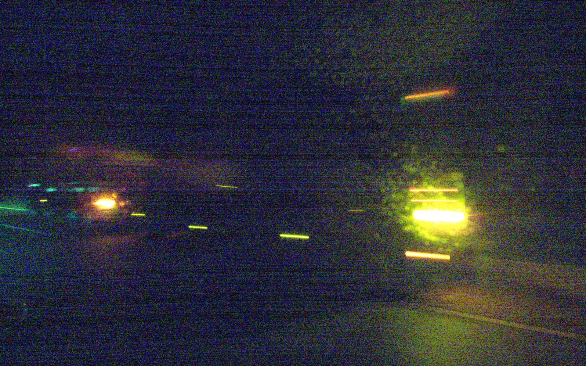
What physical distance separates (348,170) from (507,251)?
5.61m

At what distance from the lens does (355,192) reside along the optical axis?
17.1ft

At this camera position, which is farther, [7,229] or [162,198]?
[7,229]

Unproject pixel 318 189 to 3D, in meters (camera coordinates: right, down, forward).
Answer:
(0.47, 0.02, 5.65)

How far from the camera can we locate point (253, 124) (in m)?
6.61

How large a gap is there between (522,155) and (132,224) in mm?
15850

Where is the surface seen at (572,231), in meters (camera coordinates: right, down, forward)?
(8.30, 1.22, 8.91)

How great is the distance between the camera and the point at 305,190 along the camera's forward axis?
6.02 m

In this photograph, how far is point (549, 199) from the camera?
36.5 feet

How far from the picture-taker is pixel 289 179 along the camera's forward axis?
6048 mm

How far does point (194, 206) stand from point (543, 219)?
40.9ft

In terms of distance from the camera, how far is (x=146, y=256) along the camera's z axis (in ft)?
23.4

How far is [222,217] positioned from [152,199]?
118 inches

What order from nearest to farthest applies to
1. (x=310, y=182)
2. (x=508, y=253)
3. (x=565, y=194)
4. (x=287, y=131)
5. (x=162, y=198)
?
1. (x=310, y=182)
2. (x=287, y=131)
3. (x=508, y=253)
4. (x=162, y=198)
5. (x=565, y=194)

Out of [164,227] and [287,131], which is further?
[164,227]

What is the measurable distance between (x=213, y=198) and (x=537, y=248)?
898 centimetres

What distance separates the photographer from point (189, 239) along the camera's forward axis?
31.5 ft

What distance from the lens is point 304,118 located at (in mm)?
5878

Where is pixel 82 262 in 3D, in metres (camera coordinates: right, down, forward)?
(-4.51, 1.52, 6.42)

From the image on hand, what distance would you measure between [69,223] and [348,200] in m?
12.7

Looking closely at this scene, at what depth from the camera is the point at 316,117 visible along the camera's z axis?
5.65 meters

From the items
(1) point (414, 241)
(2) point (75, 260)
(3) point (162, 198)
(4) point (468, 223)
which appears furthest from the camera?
(3) point (162, 198)

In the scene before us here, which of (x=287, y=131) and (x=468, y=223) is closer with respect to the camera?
(x=468, y=223)
